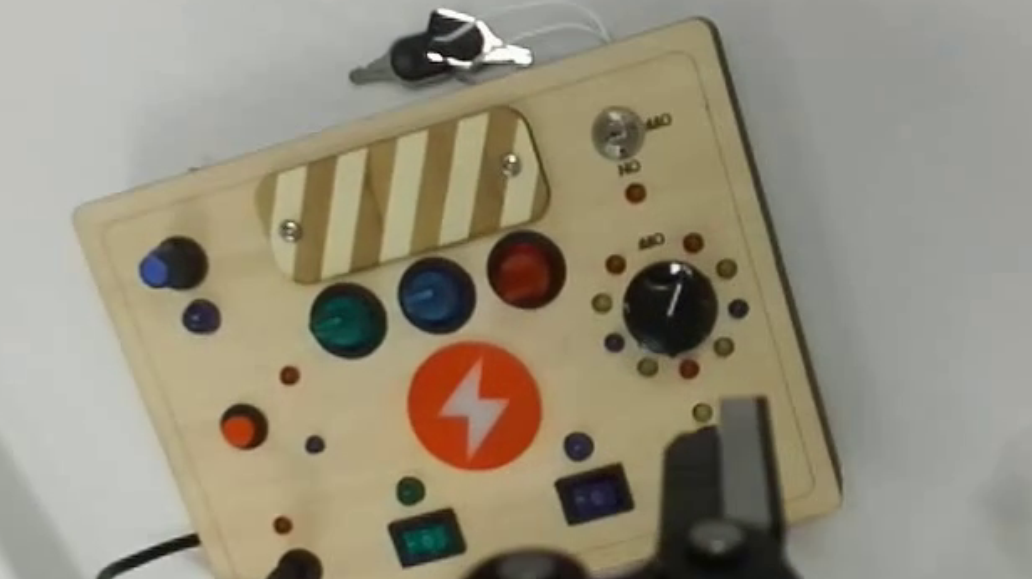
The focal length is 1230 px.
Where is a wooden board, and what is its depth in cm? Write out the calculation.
Position in the image: (275, 487)
Opposite edges: (163, 446), (779, 260)
Span in pixels = √((779 - 163)² + (446 - 260)²) = 643 px
True span ≈ 19.5 cm
Depth = focal length × true span / span in pixels = 1230 × 19.5 / 643 = 37.3 cm
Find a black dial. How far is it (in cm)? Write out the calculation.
Position in the image: (670, 303)
Opposite edges: (624, 307), (717, 307)
Span in pixels = 717 - 624 = 93 px
True span ≈ 2.6 cm
Depth = focal length × true span / span in pixels = 1230 × 2.6 / 93 = 34.4 cm
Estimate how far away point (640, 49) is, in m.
0.336
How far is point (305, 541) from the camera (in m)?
0.380
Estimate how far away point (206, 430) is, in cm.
37.3
